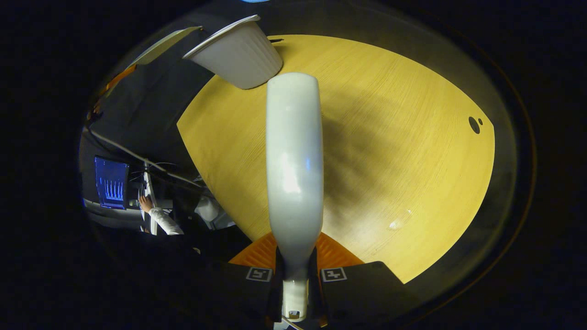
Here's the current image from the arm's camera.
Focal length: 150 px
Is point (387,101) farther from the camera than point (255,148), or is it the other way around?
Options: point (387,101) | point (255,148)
point (255,148)
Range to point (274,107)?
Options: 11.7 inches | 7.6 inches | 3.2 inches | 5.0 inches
3.2 inches
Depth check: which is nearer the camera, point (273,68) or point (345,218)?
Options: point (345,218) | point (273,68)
point (345,218)
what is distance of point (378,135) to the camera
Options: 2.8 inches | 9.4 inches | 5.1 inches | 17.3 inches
9.4 inches
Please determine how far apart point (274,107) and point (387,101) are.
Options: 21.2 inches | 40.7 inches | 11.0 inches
11.0 inches
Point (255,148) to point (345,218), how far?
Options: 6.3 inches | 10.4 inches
10.4 inches
